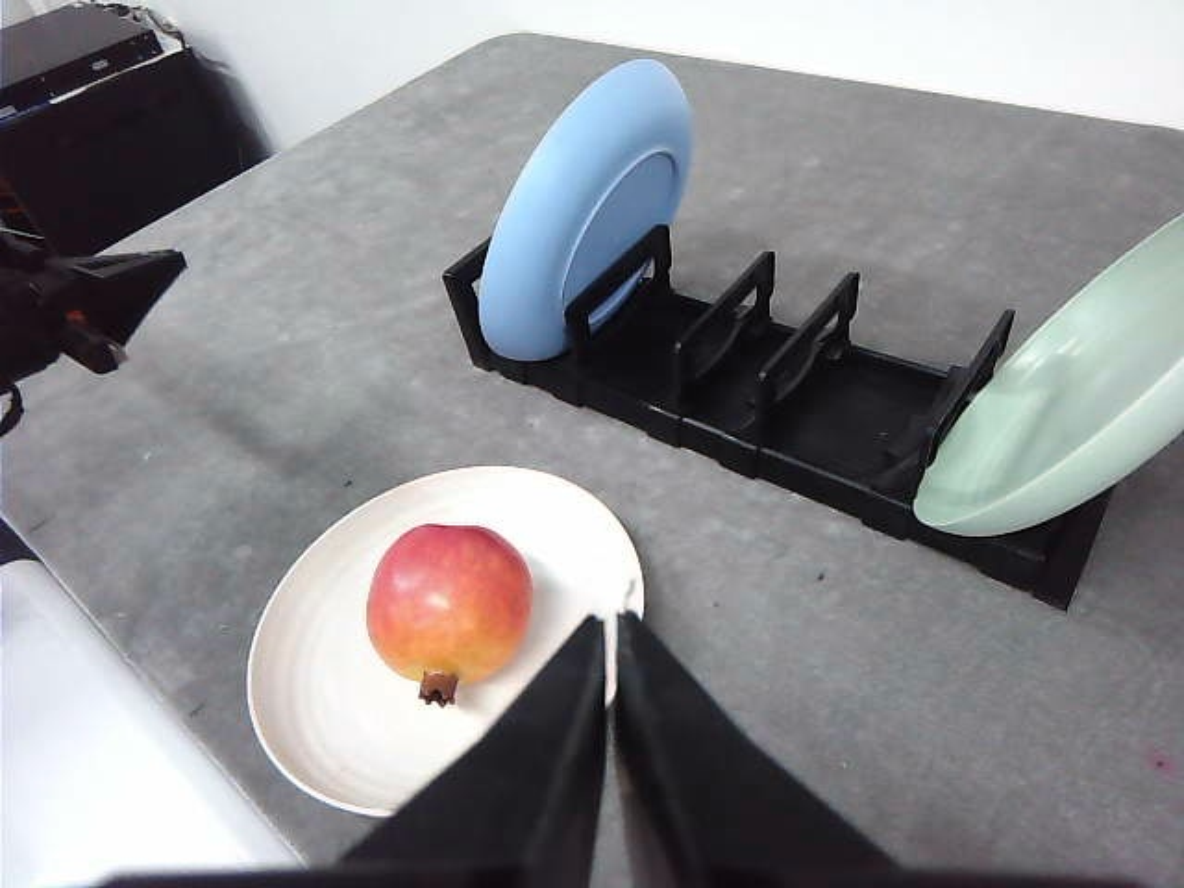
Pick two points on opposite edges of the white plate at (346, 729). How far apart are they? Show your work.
True size ≈ 20.3 cm
Edges: (252, 723), (624, 531)
Size in pixels = √((624 − 252)² + (723 − 531)²) = 419 px
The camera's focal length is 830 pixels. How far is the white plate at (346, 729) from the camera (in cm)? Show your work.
Distance = focal length × true size ÷ size in pixels = 830 × 20.3 ÷ 419 = 40.2 cm
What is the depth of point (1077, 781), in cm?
34.5
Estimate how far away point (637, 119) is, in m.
0.456
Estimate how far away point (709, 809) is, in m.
0.073
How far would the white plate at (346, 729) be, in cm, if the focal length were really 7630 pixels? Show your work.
Distance = focal length × true size ÷ size in pixels = 7630 × 20.3 ÷ 419 = 369.7 cm
